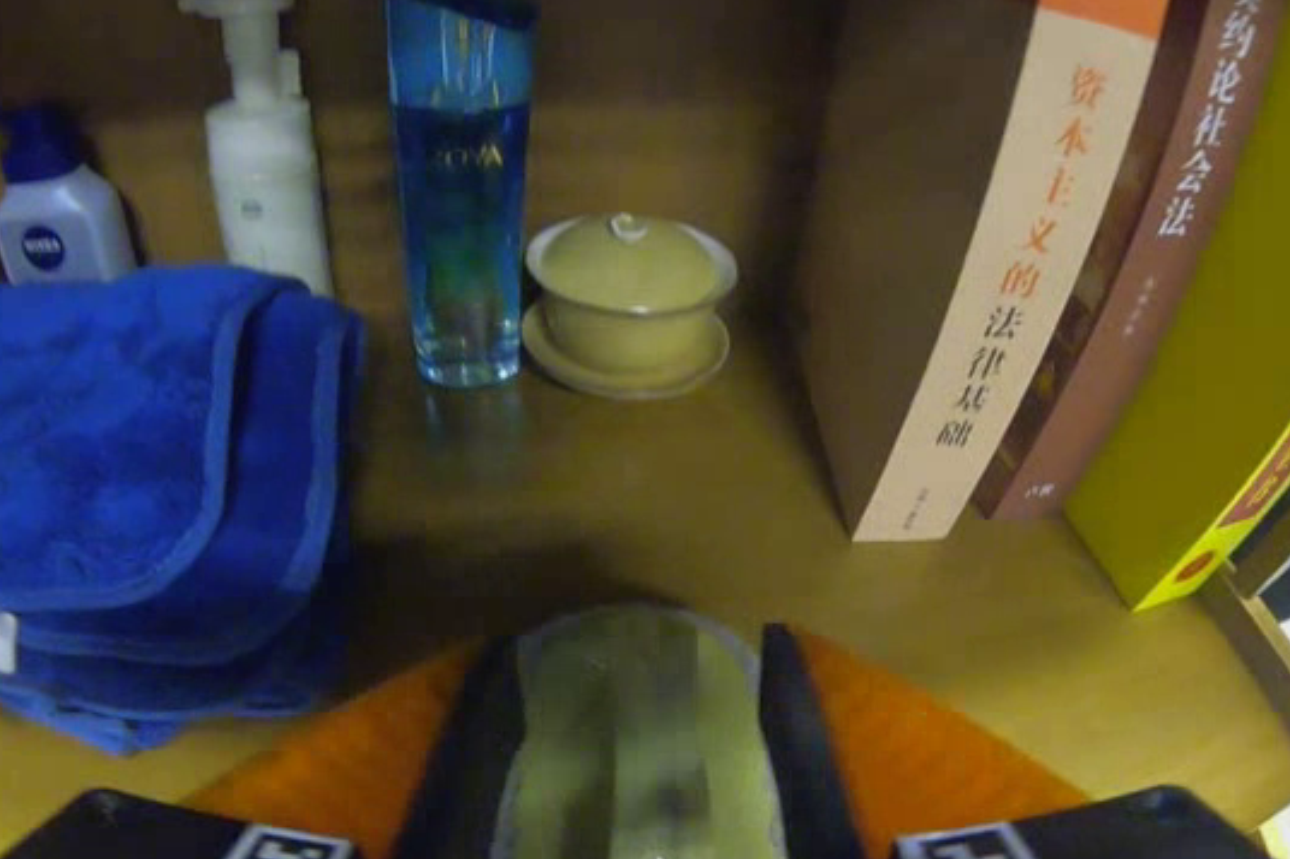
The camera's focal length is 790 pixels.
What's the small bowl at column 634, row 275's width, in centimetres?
7.5 centimetres
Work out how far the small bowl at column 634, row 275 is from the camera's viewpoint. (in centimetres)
32.7 centimetres
